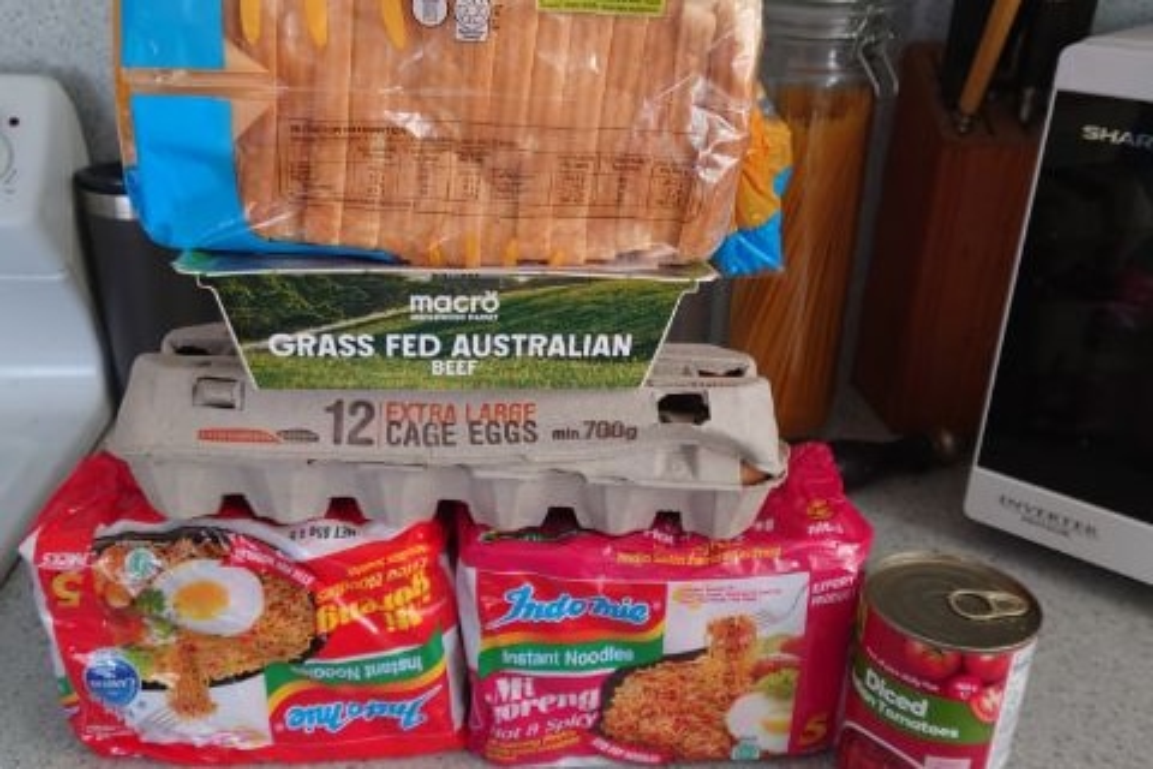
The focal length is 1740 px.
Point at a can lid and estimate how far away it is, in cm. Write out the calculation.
Position in the image: (952, 601)
Opposite edges: (868, 580), (1038, 623)
Size in the image = √((1038 - 868)² + (623 - 580)²) = 175 px
Real size ≈ 7.6 cm
Depth = focal length · real size / size in the image = 1740 · 7.6 / 175 = 75.6 cm
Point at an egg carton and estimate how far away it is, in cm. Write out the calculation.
Position in the image: (455, 443)
Opposite edges: (114, 433), (781, 452)
Size in the image = √((781 - 114)² + (452 - 433)²) = 667 px
Real size ≈ 28.7 cm
Depth = focal length · real size / size in the image = 1740 · 28.7 / 667 = 74.9 cm
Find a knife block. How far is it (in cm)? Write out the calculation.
Position in the image: (940, 255)
Opposite edges: (921, 428), (940, 49)
Size in the image = √((940 - 921)² + (428 - 49)²) = 379 px
Real size ≈ 22.1 cm
Depth = focal length · real size / size in the image = 1740 · 22.1 / 379 = 101.5 cm
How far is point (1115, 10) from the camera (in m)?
0.998
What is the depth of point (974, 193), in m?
0.978
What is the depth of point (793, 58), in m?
0.943
